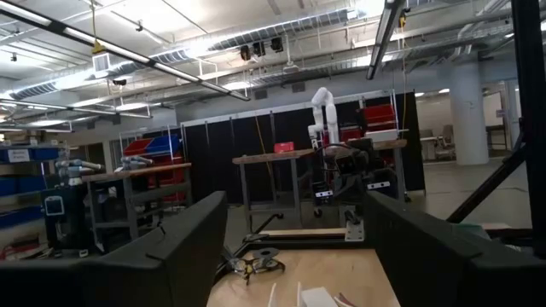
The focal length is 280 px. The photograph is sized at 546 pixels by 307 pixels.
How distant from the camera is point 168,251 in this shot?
0.062 m

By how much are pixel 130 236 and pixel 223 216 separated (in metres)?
3.721

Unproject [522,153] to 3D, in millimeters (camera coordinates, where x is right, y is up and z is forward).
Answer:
(560, 6, 618)

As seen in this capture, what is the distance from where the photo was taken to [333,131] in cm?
277.4

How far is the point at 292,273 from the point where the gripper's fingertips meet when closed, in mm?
585

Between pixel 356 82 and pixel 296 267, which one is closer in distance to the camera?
pixel 296 267

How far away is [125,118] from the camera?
5509 millimetres

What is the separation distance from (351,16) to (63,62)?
14.679 feet

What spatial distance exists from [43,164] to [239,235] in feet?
12.702

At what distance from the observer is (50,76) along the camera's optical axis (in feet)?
14.873

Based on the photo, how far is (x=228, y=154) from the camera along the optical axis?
4803 millimetres

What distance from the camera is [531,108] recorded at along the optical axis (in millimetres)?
604

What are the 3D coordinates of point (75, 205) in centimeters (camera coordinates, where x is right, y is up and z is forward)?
(-245.3, -61.6, 336.7)

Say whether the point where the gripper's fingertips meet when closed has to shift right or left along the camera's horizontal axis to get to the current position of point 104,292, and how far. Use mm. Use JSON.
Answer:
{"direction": "left", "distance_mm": 35}

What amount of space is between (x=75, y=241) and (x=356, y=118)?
12.854 ft

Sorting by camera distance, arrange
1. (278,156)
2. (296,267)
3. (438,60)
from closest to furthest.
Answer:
(296,267) → (278,156) → (438,60)

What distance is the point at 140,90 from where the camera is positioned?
5254 millimetres

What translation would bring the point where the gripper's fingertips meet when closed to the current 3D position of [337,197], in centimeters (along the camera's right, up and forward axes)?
(12.3, -6.9, 47.7)

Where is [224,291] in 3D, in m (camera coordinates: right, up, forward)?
(-0.106, -0.288, 0.586)

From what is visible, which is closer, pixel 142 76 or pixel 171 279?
pixel 171 279

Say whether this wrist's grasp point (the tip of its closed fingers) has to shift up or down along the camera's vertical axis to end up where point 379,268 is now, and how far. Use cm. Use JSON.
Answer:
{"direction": "down", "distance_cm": 23.0}

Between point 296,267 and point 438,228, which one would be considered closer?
point 438,228

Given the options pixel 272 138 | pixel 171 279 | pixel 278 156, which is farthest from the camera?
pixel 272 138

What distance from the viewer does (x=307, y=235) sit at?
830 mm

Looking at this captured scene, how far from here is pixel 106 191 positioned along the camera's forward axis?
3510 mm

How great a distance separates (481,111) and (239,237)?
4735 mm

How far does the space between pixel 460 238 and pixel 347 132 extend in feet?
12.291
